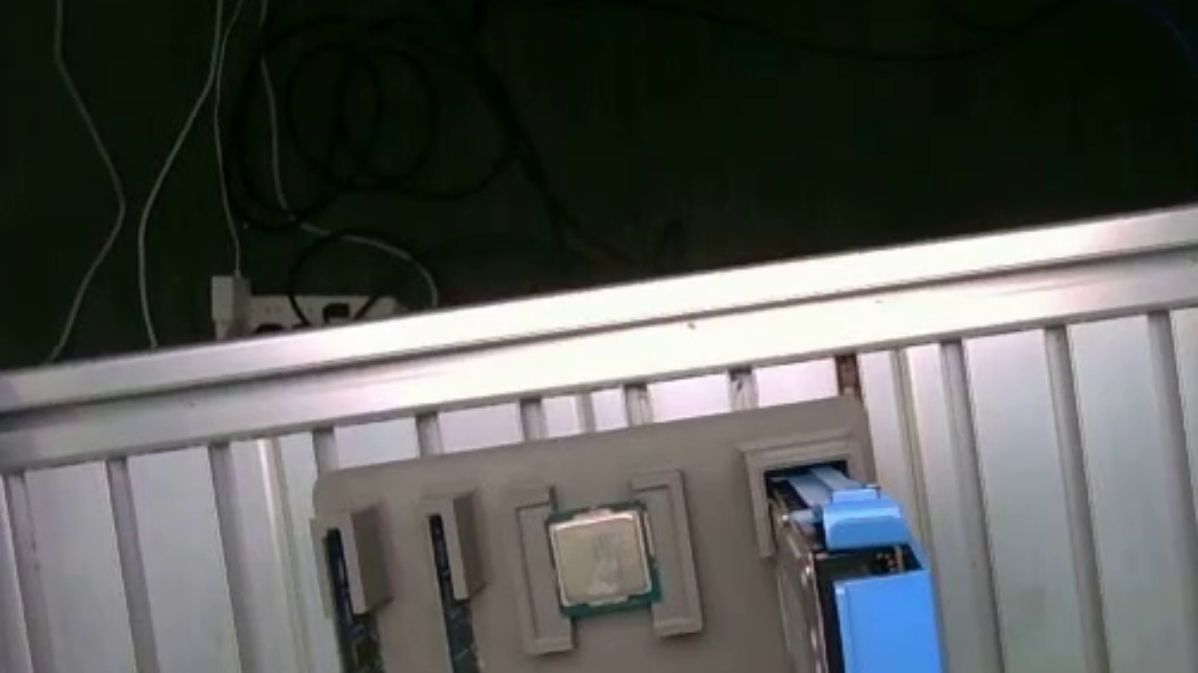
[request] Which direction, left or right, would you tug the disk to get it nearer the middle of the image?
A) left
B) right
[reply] A
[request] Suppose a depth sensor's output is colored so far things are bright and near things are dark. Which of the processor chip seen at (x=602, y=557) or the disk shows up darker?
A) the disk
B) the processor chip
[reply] A
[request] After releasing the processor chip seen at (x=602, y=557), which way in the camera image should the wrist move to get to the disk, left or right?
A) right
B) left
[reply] A
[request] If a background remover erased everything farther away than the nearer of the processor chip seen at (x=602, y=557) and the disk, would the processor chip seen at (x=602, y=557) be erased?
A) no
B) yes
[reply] B
